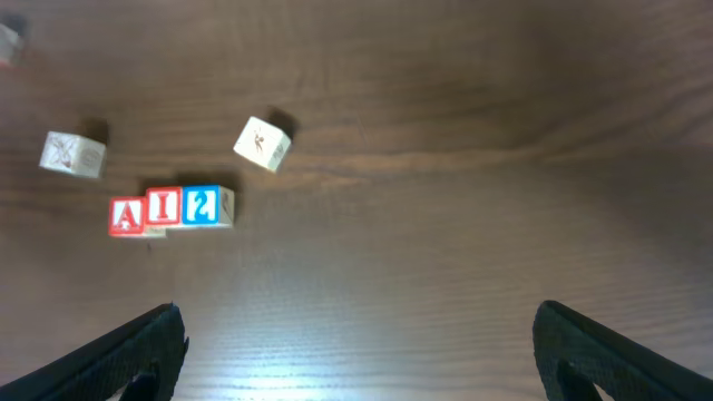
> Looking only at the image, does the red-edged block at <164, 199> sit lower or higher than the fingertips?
Higher
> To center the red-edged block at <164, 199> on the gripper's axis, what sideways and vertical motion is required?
Left 15 cm; down 5 cm
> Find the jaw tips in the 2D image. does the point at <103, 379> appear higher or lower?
Lower
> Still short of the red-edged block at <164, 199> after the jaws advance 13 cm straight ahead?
Yes
